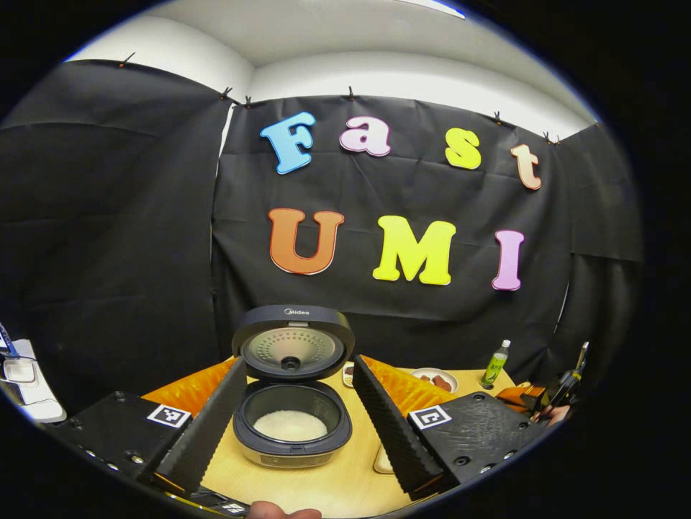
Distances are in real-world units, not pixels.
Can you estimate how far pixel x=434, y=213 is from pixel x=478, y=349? ~71 cm
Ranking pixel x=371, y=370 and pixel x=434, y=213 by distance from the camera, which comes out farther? pixel x=434, y=213
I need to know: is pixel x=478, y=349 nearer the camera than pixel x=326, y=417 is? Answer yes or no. no
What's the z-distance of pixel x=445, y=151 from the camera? ~84 cm
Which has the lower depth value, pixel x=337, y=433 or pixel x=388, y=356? pixel x=337, y=433
